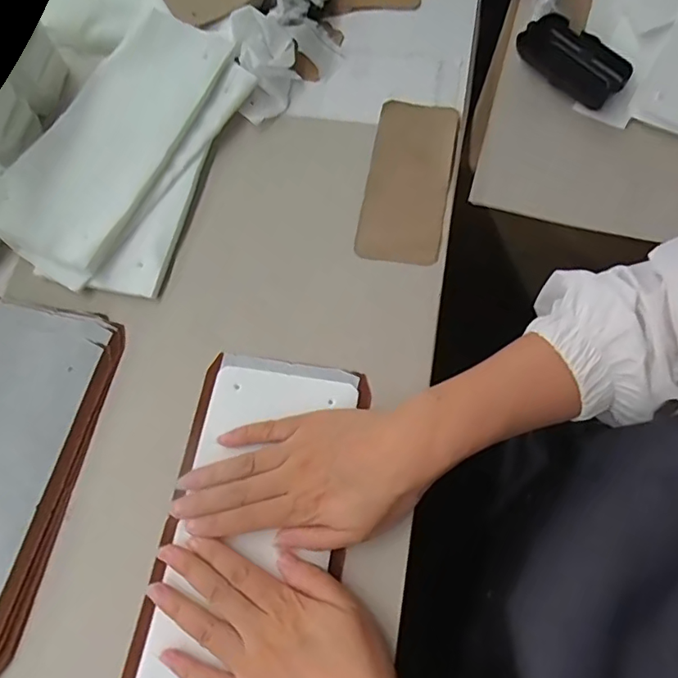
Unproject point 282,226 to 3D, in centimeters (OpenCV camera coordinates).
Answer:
(-5.0, -10.1, 47.8)

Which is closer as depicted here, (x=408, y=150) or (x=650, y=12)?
(x=408, y=150)

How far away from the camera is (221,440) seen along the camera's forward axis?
392mm

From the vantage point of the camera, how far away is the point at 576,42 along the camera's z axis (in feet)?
1.691

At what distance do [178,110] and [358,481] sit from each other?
1.180 ft

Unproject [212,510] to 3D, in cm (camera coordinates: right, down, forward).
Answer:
(-8.8, 12.0, 37.2)

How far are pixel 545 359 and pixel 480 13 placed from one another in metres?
0.380

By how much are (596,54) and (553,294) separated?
264mm

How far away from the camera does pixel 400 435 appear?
1.158 feet

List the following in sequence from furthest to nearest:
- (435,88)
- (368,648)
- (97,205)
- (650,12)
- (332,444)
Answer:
(650,12)
(435,88)
(97,205)
(332,444)
(368,648)

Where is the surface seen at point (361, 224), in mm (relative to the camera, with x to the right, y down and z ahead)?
(19, -97, 452)

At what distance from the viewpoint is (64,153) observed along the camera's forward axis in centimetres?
45.0

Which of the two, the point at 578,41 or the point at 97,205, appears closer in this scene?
the point at 97,205

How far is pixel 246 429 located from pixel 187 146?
0.258 m

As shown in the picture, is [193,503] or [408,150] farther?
[408,150]

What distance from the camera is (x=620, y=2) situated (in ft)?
1.655

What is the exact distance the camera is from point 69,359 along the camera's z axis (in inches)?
16.56

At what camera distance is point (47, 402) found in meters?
0.410

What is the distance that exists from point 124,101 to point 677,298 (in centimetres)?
46.0

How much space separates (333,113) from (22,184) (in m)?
0.277

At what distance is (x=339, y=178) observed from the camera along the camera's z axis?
0.479 m

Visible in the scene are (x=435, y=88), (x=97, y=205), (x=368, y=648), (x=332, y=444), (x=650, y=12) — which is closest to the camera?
(x=368, y=648)

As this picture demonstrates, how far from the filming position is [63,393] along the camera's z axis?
1.357ft
